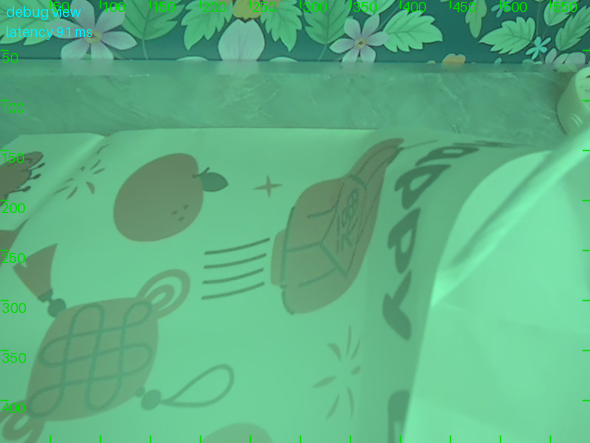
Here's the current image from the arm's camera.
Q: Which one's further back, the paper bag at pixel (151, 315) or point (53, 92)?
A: Point (53, 92)
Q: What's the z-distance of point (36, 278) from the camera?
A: 24.7 cm
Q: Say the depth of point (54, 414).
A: 19.9 cm
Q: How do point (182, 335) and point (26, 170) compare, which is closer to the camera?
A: Point (182, 335)
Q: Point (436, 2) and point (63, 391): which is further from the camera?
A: Point (436, 2)
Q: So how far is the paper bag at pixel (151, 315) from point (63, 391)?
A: 3.3 cm
